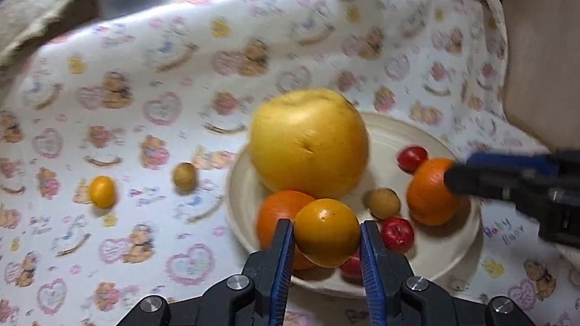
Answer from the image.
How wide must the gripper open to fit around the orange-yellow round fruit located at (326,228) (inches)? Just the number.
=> 1.1
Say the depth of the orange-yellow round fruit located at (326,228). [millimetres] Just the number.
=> 108
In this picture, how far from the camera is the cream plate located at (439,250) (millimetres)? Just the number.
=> 187
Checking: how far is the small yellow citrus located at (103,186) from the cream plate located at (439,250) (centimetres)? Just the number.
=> 27.7
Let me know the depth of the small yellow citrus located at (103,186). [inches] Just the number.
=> 7.8
